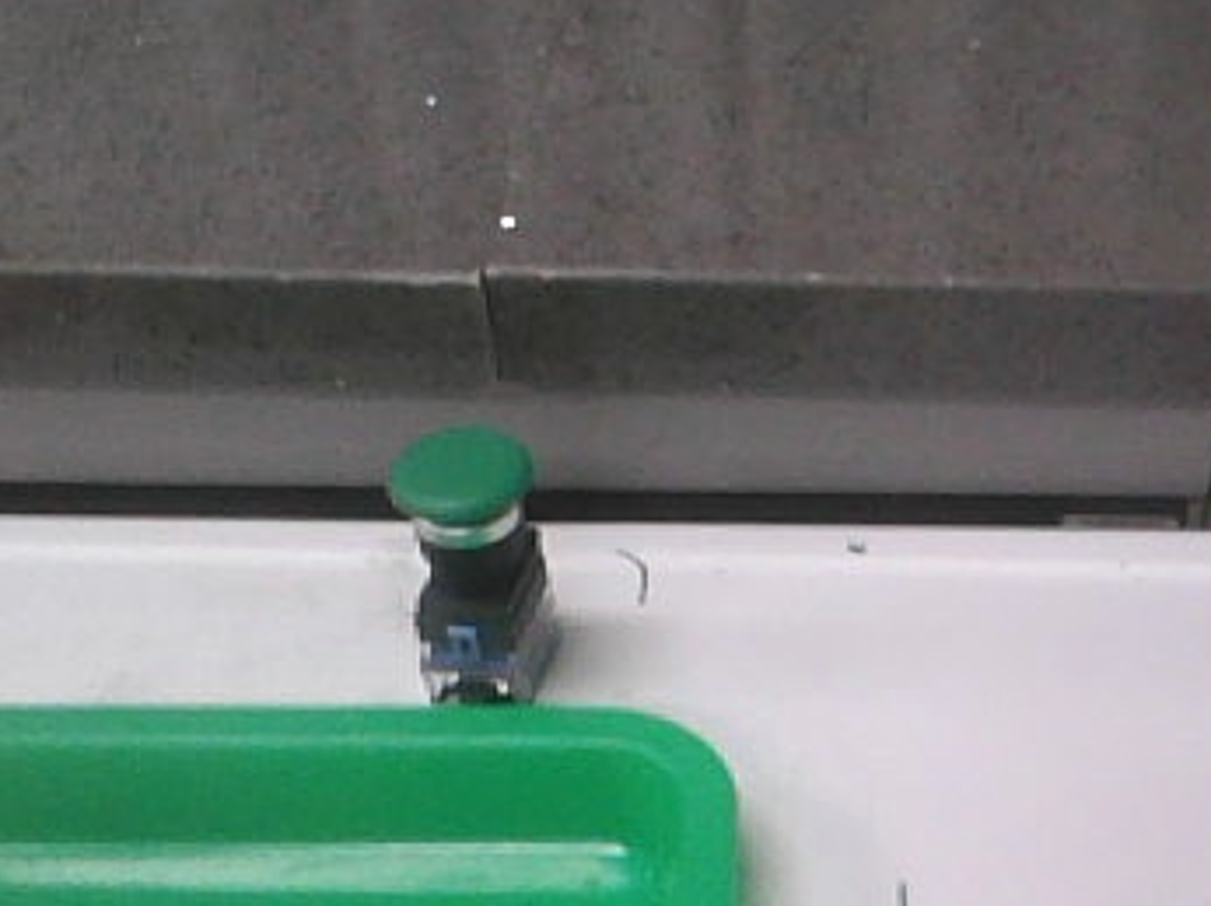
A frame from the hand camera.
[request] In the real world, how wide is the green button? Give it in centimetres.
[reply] 3.7 cm.
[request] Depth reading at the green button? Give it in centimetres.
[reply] 46.4 cm.
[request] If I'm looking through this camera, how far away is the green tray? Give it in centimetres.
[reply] 44.4 cm.
